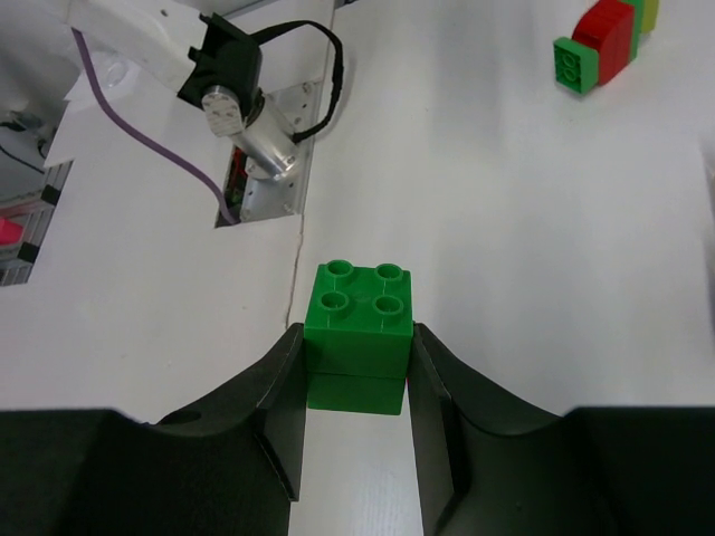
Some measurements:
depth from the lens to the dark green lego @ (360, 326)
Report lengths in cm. Roughly 13 cm
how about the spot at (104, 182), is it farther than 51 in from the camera Nope
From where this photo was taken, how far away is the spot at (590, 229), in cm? Roughly 37 cm
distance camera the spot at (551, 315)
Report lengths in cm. Roughly 35 cm
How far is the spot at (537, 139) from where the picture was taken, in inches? Roughly 16 in
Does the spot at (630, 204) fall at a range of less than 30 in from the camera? Yep
